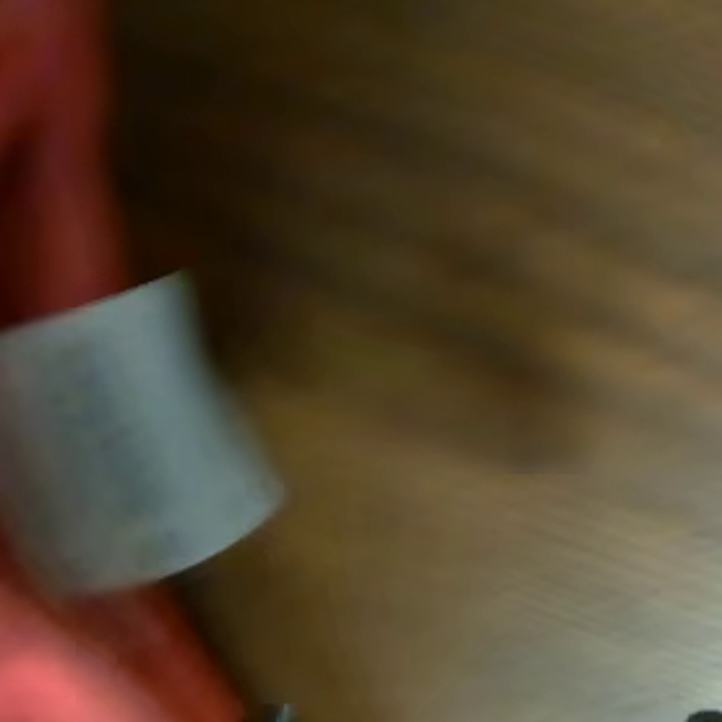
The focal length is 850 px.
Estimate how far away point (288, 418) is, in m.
0.131
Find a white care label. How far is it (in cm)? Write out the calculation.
Location: (131, 483)
Opposite edges: (51, 318), (166, 575)
Apparent span = √((166 - 51)² + (575 - 318)²) = 282 px
True span ≈ 4.2 cm
Distance from the camera = focal length × true span / apparent span = 850 × 4.2 / 282 = 12.7 cm
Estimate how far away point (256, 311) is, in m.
0.127
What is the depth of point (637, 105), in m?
0.116
